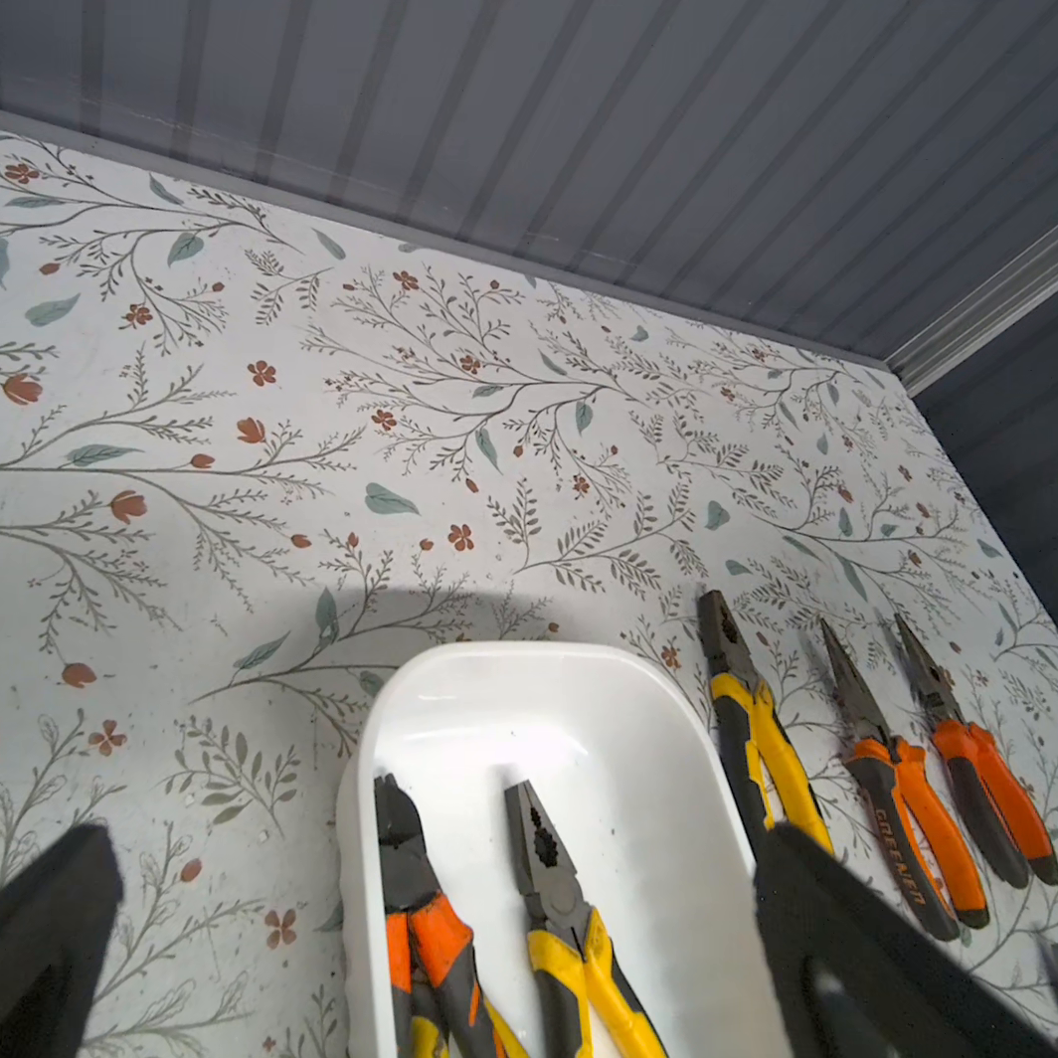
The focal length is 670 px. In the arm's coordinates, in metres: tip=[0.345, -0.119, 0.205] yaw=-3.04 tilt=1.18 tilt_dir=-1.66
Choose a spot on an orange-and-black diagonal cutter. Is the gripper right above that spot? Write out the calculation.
Orange-and-black diagonal cutter: at (429, 937)
Going straight down, the gripper lands at: (202, 970)
Offset right in the image: about 0.070 m
Offset up in the image: about 0.008 m
Image right, in the arm's axes = (cos(yaw), sin(yaw)) = (cos(-3.04), sin(-3.04)) = (-0.995, -0.101)
Image up, in the arm's axes = (-sin(yaw), cos(yaw)) = (0.101, -0.995)
Move = offset right * image right + offset up * image up = 0.070 * (-0.995, -0.101) + 0.008 * (0.101, -0.995) = (-0.069, -0.015) m
Target = tip + move = (0.345, -0.119) + (-0.069, -0.015) = (0.276, -0.134) m
Length of the move = sqrt((-0.069)^2 + (-0.015)^2) = 0.071 m
Lined up (within 0.02 m)? 0.071 >= 0.02, so no
